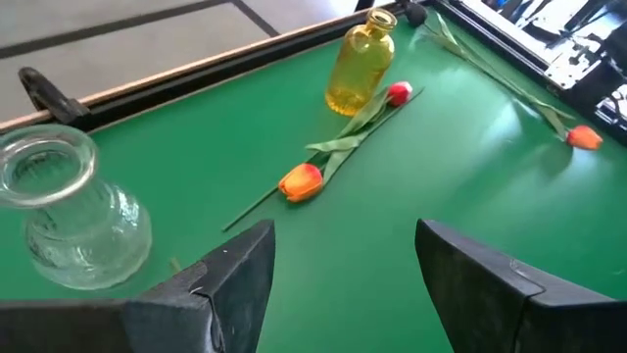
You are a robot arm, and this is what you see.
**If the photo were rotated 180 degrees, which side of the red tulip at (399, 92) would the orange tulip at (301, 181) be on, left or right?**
Right.

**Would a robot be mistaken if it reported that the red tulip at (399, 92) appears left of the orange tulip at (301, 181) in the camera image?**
Yes.

